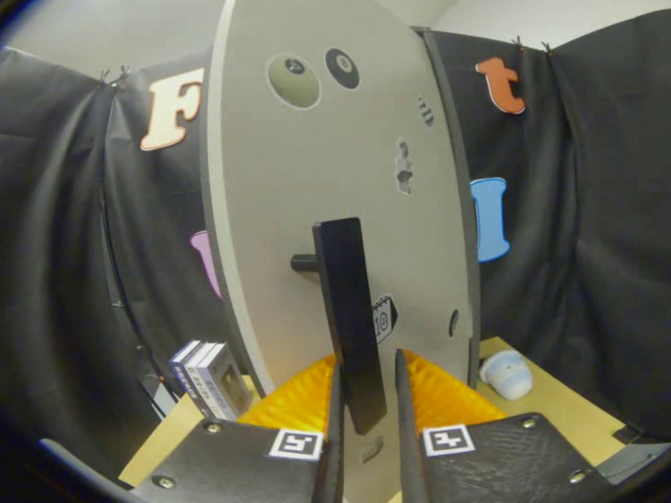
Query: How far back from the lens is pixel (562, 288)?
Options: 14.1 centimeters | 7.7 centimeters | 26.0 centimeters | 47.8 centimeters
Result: 26.0 centimeters
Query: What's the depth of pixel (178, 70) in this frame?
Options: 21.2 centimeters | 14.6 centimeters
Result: 21.2 centimeters
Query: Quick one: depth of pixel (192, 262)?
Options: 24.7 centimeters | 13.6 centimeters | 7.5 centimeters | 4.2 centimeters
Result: 24.7 centimeters
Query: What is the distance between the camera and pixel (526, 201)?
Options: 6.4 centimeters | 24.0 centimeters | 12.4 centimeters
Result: 24.0 centimeters
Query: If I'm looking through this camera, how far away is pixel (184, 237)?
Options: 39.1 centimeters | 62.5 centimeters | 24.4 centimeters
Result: 24.4 centimeters
